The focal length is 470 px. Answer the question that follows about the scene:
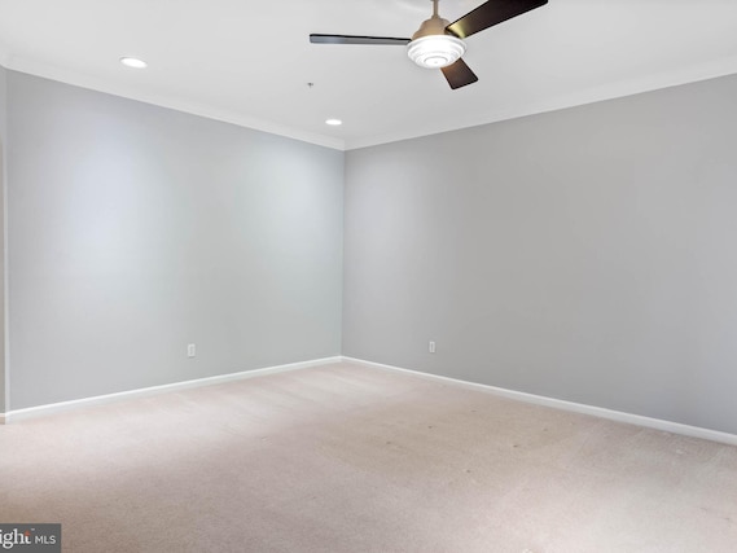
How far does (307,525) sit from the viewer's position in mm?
2225

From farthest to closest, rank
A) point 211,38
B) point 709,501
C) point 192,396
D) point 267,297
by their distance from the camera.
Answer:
point 267,297
point 192,396
point 211,38
point 709,501

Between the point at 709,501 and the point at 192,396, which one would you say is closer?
the point at 709,501

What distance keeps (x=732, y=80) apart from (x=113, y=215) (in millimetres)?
4867

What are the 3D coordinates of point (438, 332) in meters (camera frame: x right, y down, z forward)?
(0.75, 0.59, 4.96)

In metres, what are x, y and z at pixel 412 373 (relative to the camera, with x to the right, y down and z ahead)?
(0.49, 1.07, 5.17)

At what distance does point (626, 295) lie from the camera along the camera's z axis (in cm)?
370

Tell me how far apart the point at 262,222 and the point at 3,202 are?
2.18 meters

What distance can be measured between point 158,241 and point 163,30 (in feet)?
6.30

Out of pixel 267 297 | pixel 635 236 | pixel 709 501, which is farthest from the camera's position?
pixel 267 297

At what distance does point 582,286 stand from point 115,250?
3990 millimetres

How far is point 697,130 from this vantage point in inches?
132

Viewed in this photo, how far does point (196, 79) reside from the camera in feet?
12.7

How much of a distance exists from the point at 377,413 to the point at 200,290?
2122 mm

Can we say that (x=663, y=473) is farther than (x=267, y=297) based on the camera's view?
No

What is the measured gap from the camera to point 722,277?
3.25 m

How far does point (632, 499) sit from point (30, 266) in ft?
14.3

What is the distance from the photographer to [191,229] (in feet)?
15.0

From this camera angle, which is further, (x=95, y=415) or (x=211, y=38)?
(x=95, y=415)

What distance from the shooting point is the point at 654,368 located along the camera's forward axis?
3.55m

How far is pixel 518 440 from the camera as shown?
3.28 m

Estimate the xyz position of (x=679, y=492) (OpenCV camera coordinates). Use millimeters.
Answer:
(1716, 1193, 2528)

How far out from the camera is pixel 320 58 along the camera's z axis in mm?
3371
